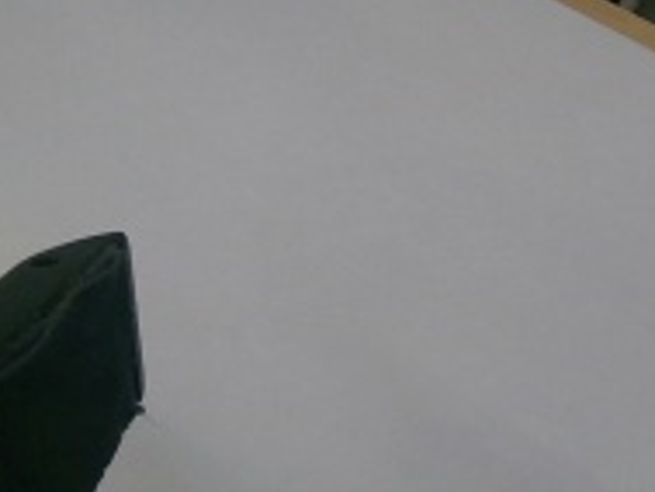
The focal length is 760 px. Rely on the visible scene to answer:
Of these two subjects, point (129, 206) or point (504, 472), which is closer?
point (504, 472)

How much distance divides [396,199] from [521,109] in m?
0.094

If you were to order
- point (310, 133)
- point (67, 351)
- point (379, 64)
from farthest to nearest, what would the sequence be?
point (379, 64) → point (310, 133) → point (67, 351)

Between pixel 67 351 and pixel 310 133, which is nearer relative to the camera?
pixel 67 351

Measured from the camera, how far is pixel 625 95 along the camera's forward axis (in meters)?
0.343

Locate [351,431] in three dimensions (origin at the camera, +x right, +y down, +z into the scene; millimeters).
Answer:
(6, 44, 182)

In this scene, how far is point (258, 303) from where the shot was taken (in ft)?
0.670

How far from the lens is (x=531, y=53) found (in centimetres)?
34.9

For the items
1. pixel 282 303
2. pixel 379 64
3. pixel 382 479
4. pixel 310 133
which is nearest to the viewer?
pixel 382 479

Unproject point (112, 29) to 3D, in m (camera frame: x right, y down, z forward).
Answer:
(-0.078, -0.080, 0.283)

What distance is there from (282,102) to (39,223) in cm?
10.0

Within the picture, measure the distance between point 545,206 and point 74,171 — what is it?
15.6 centimetres

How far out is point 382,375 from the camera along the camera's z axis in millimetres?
195

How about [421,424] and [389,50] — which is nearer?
[421,424]

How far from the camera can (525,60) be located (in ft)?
1.125

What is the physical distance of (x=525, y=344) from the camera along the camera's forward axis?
21.3cm

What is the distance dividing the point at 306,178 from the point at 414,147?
48mm

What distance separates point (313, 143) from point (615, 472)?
141 mm

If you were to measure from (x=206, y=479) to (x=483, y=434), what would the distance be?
0.225ft

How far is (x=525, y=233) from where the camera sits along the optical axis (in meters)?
0.249

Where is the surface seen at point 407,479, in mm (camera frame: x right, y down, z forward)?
(19, 54, 176)

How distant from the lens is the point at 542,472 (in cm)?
18.4

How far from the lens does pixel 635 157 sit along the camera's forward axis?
0.992 feet
